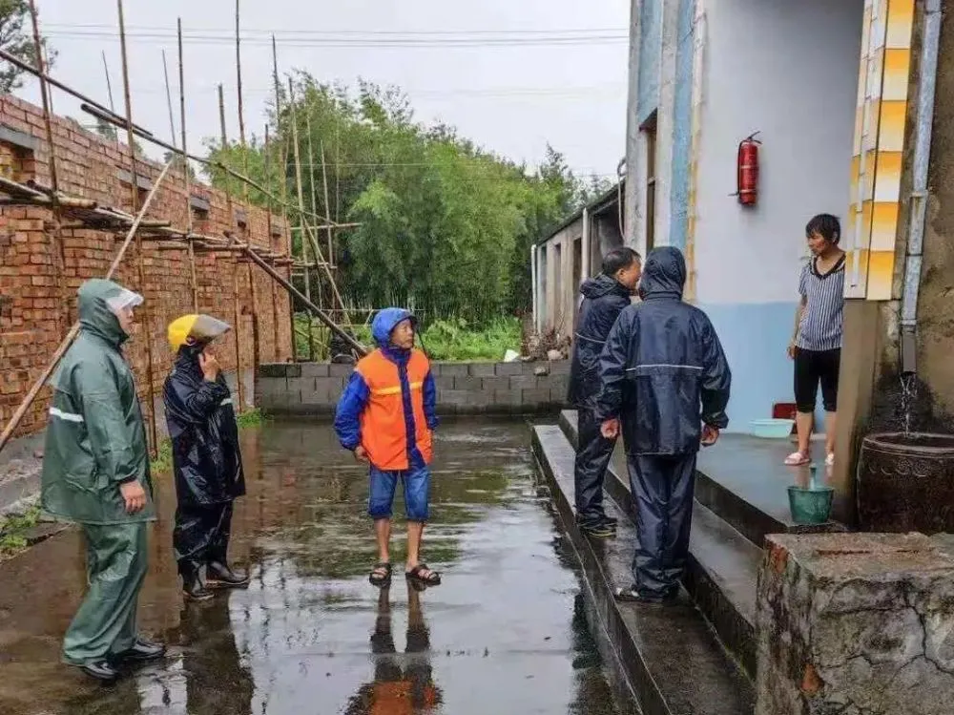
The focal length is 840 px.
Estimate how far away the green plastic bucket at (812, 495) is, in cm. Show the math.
Edges: (811, 465), (810, 526)
Real size: about 25.9 cm
Size in the image = sqrt((811 - 810)^2 + (526 - 465)^2) = 61 px
Depth = focal length * real size / size in the image = 840 * 25.9 / 61 = 356.7 cm
